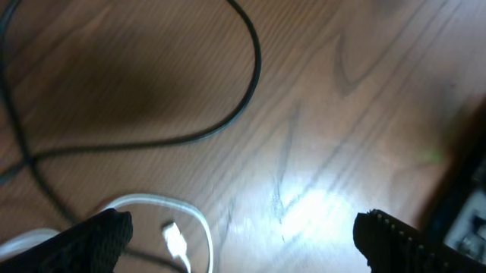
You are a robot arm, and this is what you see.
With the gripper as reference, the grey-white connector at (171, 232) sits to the left.
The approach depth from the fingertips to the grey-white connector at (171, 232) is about 3.4 inches.
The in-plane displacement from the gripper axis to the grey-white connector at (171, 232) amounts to 2.5 inches to the left and 3.9 inches down.
